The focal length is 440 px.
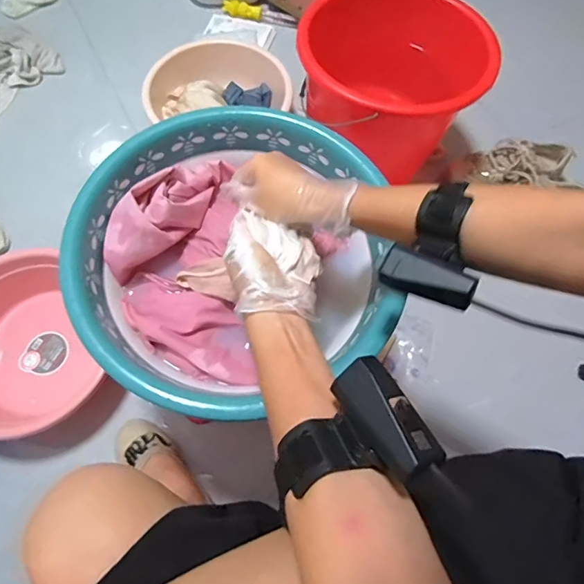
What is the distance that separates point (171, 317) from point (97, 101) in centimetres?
83.5

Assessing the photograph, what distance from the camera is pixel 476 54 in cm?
84.7

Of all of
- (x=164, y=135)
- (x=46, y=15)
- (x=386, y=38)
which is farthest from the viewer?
(x=46, y=15)

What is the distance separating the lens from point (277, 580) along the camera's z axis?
0.909ft

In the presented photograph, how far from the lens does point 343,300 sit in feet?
1.763

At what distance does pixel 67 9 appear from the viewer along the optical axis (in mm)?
1128

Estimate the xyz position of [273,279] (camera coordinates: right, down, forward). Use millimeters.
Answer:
(-16, -11, 367)

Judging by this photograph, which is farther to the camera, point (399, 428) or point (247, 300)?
point (247, 300)

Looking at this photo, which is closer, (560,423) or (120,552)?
(120,552)

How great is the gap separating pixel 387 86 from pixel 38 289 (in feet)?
2.779

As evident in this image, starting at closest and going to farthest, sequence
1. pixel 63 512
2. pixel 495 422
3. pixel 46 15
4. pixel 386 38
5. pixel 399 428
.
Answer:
1. pixel 399 428
2. pixel 63 512
3. pixel 386 38
4. pixel 495 422
5. pixel 46 15

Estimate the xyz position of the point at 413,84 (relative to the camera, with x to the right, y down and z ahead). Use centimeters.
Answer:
(25.7, -44.2, 92.3)

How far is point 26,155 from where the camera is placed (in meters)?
0.939

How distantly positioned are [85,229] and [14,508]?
0.958 meters

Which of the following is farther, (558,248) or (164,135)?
(164,135)

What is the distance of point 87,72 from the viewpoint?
1068 millimetres

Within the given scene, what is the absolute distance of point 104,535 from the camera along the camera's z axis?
0.295 meters

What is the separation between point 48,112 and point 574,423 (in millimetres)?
1332

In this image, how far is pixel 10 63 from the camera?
100.9 centimetres

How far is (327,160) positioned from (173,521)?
421 mm

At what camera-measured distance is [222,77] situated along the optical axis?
102.2 cm

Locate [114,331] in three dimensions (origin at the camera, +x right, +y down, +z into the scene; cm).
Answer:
(-19.2, 4.2, 46.6)

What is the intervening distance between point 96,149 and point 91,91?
0.204 m
